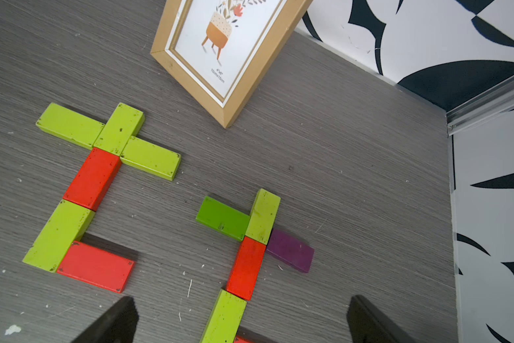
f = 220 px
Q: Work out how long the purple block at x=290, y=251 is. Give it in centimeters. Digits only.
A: 5.8
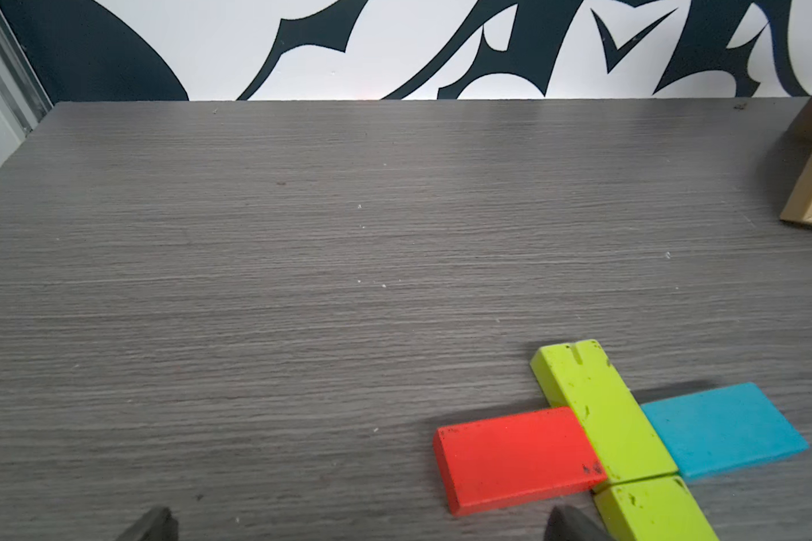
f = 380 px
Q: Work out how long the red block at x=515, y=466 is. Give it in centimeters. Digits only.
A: 6.5
